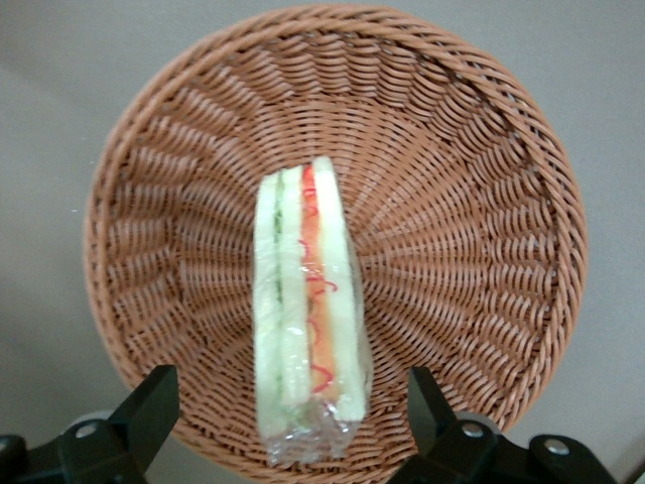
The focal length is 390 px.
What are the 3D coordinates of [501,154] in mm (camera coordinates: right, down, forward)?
(103, -54, 227)

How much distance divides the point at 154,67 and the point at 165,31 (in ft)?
0.079

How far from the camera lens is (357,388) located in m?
0.169

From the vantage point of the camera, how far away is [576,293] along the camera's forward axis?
0.715ft

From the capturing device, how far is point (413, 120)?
25.2cm

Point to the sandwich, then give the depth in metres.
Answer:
(305,314), 0.183 metres

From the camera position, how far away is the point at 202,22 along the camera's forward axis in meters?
0.259

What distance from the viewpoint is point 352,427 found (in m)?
0.166

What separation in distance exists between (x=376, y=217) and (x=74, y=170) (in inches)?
8.65

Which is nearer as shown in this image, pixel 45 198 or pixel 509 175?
pixel 509 175

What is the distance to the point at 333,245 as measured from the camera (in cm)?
20.1

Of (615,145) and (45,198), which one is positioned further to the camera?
(45,198)

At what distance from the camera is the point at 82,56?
26.6 centimetres

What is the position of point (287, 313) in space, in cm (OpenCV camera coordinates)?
(-1.8, 3.1, 18.4)

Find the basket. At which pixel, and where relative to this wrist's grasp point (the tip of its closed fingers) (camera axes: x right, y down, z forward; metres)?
(484,151), offset (0.109, -0.111, 0.074)

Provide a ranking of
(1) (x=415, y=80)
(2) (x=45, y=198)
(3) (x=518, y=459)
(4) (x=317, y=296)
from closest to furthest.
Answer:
1. (3) (x=518, y=459)
2. (4) (x=317, y=296)
3. (1) (x=415, y=80)
4. (2) (x=45, y=198)

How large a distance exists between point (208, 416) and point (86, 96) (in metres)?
0.238

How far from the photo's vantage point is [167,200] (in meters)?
0.261

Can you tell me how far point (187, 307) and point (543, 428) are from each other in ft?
0.928
